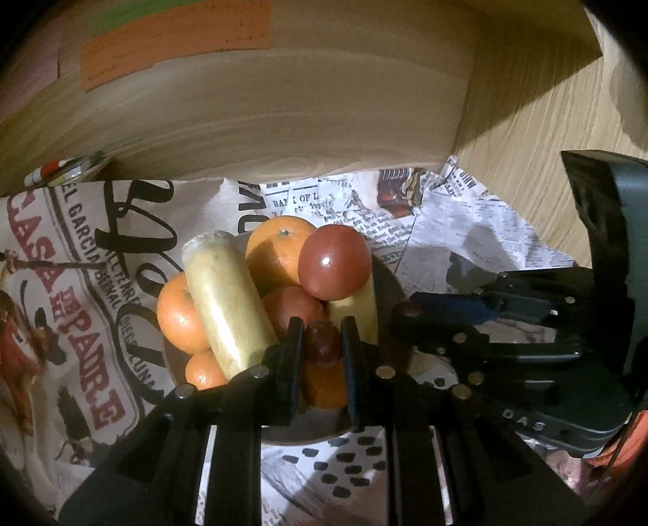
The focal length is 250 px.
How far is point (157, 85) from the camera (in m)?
0.157
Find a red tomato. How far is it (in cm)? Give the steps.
Location: (334, 267)
Edge pixels: (334, 225), (334, 300)
Apparent span = 300 - 225 = 75 px
Real span ≈ 4.6 cm
Distance from the camera = focal length · real span / apparent span = 250 · 4.6 / 75 = 15.3 cm
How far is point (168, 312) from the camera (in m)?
0.131
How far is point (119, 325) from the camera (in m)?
0.165
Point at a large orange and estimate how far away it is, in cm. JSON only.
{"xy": [275, 243], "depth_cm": 17.7}
